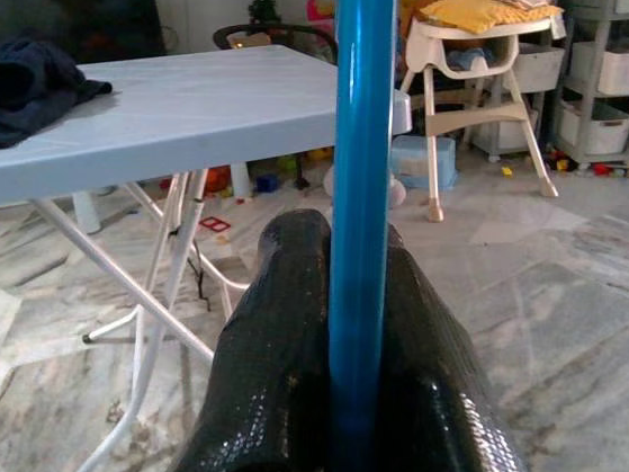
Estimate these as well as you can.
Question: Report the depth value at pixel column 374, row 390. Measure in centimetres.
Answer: 6.2 centimetres

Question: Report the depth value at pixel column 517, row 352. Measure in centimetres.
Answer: 115.5 centimetres

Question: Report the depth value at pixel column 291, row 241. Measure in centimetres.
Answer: 7.9 centimetres

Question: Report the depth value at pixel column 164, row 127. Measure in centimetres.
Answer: 51.3 centimetres

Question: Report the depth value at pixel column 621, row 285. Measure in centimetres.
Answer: 134.9 centimetres

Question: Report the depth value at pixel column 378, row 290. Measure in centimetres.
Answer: 6.1 centimetres

